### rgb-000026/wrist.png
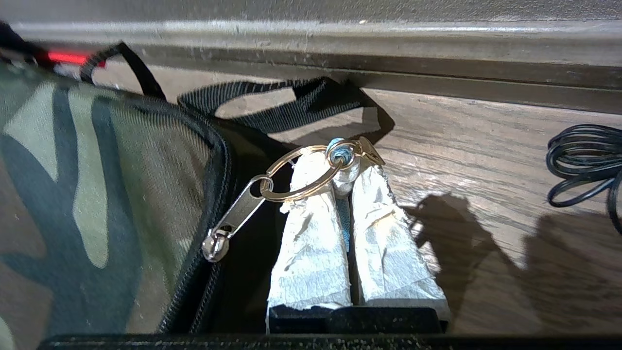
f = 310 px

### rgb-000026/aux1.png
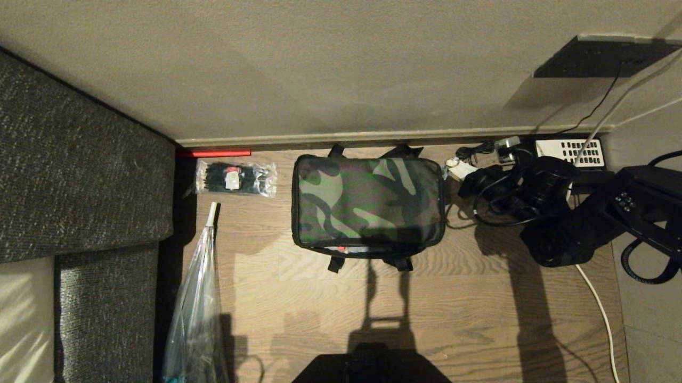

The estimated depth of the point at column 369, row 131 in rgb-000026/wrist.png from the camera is 26.8cm.
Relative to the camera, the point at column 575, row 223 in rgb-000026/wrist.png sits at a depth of 20.2cm.
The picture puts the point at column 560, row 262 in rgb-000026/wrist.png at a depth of 20.4cm.
